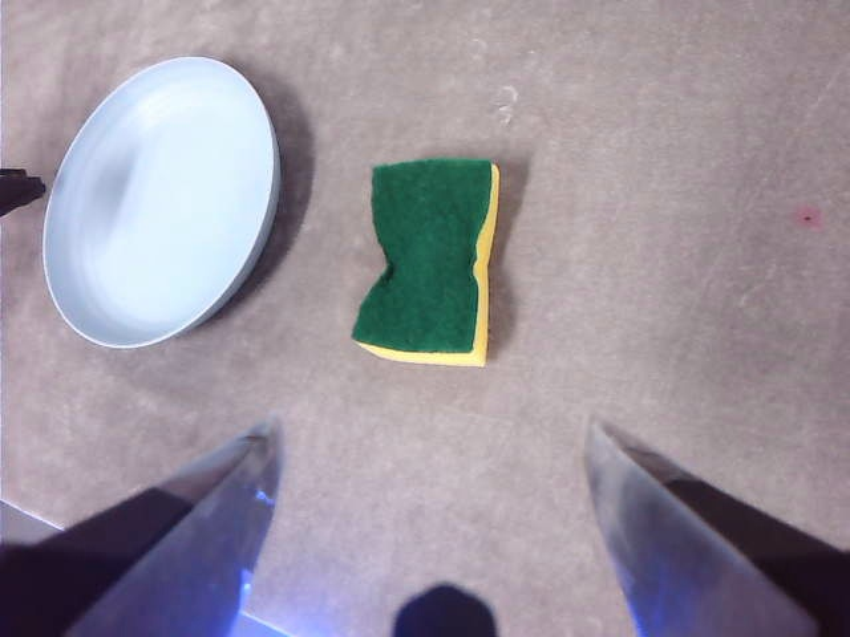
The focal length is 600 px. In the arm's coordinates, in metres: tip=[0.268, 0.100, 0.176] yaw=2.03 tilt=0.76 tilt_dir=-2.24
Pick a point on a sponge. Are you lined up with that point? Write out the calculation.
Sponge: at (428, 260)
Going straight down, the gripper lands at: (565, 471)
Gap right in the image ≈ -0.056 m
Gap up in the image ≈ 0.100 m
Image right, in the arm's axes = (cos(yaw), sin(yaw)) = (cos(2.03), sin(2.03)) = (-0.443, 0.896)
Image up, in the arm's axes = (-sin(yaw), cos(yaw)) = (-0.896, -0.443)
Move = gap right × image right + gap up × image up = -0.056 × (-0.443, 0.896) + 0.100 × (-0.896, -0.443) = (-0.065, -0.094) m
New position = tip + move = (0.268, 0.100) + (-0.065, -0.094) = (0.203, 0.006) m
Length of the move = √((-0.065)² + (-0.094)²) = 0.114 m
Lined up (within 0.02 m)? 0.114 ≥ 0.02, so no
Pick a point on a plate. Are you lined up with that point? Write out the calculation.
Plate: at (160, 199)
Going straight down, the gripper lands at: (565, 471)
Gap right in the image ≈ -0.274 m
Gap up in the image ≈ 0.188 m
Image right, in the arm's axes = (cos(yaw), sin(yaw)) = (cos(2.03), sin(2.03)) = (-0.443, 0.896)
Image up, in the arm's axes = (-sin(yaw), cos(yaw)) = (-0.896, -0.443)
Move = gap right × image right + gap up × image up = -0.274 × (-0.443, 0.896) + 0.188 × (-0.896, -0.443) = (-0.047, -0.329) m
New position = tip + move = (0.268, 0.100) + (-0.047, -0.329) = (0.221, -0.229) m
Length of the move = √((-0.047)² + (-0.329)²) = 0.332 m
Lined up (within 0.02 m)? 0.332 ≥ 0.02, so no
